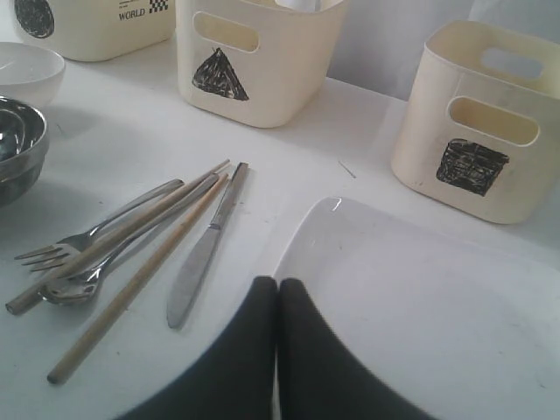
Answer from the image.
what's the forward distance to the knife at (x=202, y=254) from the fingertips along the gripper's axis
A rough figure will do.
Close to 22 centimeters.
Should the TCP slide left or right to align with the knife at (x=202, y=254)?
The answer is left.
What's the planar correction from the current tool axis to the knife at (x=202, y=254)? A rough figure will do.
Move the gripper 6 centimeters to the left and 11 centimeters down.
